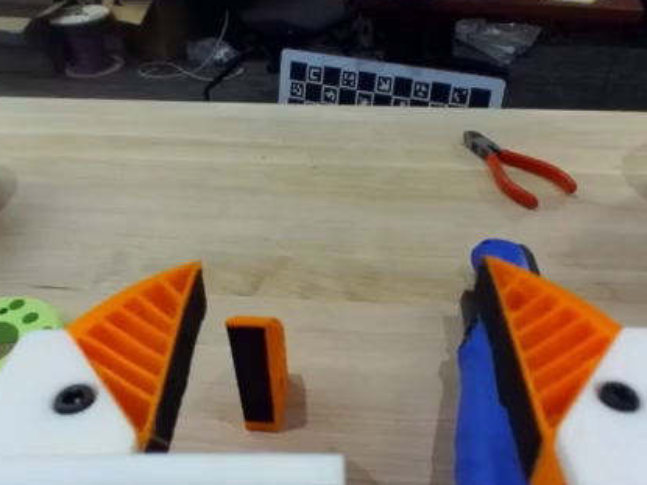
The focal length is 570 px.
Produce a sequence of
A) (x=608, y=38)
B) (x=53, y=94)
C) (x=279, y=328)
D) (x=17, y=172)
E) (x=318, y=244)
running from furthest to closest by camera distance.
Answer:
(x=608, y=38) → (x=53, y=94) → (x=17, y=172) → (x=318, y=244) → (x=279, y=328)

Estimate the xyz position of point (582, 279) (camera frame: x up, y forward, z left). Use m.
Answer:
(-0.028, 0.418, -0.191)

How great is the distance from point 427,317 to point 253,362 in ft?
0.49

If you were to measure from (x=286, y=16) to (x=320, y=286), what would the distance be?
2262mm

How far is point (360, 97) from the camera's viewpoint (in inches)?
63.60

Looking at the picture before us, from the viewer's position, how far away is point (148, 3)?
3.20 meters

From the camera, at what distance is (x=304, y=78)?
1.67 metres

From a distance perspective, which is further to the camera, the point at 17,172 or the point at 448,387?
the point at 17,172

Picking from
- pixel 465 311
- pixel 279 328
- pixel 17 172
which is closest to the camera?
pixel 279 328

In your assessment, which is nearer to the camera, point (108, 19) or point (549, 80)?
point (549, 80)

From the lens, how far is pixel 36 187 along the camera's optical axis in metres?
0.53

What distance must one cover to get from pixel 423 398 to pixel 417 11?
1.27 m

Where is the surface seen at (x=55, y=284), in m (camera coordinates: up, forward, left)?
(-0.031, 0.426, 0.199)

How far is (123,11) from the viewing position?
126.66 inches

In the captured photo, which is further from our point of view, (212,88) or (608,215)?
(212,88)

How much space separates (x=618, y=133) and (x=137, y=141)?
0.50 metres

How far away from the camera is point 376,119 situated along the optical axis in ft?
2.06

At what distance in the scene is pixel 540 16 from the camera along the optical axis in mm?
1327

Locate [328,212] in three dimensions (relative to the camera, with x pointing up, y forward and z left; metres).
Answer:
(0.025, 0.490, -0.004)

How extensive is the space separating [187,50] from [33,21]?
32.77 inches

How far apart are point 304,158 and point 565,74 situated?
114.42 inches

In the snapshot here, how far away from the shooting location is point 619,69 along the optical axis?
3.07 m

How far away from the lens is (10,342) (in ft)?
1.24
